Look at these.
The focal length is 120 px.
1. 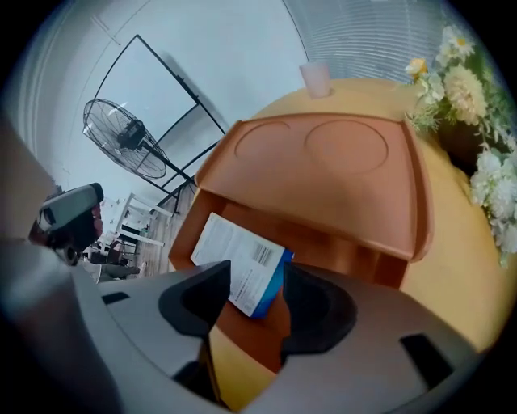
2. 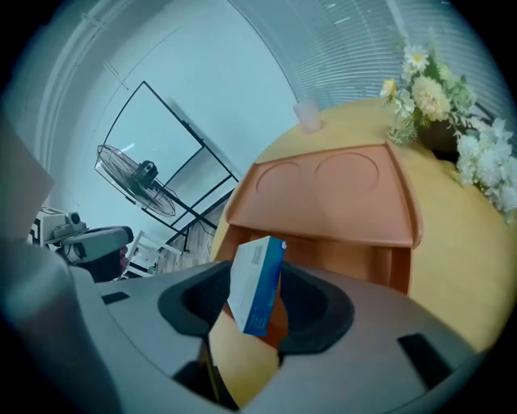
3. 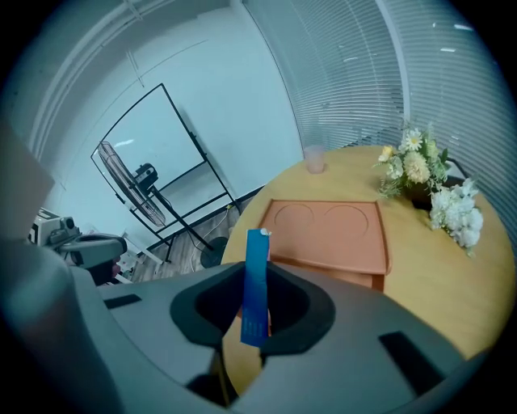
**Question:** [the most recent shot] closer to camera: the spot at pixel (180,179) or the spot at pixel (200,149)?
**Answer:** spot at pixel (200,149)

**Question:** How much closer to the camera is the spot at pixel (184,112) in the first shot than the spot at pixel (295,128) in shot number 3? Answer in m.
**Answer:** 0.405

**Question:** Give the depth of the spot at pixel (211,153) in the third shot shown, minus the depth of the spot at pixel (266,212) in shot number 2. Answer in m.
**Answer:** 1.321

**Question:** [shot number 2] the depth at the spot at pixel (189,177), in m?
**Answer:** 1.643

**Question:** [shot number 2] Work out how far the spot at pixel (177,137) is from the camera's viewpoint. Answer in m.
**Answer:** 1.037

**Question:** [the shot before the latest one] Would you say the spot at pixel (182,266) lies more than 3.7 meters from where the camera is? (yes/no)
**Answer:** No

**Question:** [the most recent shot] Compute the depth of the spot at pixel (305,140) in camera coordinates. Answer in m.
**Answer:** 1.325

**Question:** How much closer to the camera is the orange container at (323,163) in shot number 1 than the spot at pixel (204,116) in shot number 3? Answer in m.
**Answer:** 1.130

